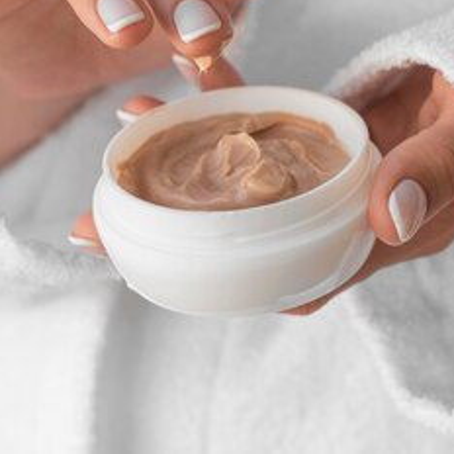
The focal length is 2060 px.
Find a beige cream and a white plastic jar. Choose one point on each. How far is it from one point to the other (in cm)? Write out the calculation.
Beige cream: at (233, 161), depth: about 59.6 cm
White plastic jar: at (247, 235), depth: about 55.5 cm
Offset in the image plane: about 1.9 cm
Depth offset = 59.6 - 55.5 = 4.1 cm
Straight-line distance = sqrt(offset in the image plane^2 + depth offset^2) = sqrt(1.9^2 + 4.1^2) = 4.5 cm
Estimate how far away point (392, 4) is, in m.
0.71
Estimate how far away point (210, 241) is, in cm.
55.5
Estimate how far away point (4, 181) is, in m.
0.71
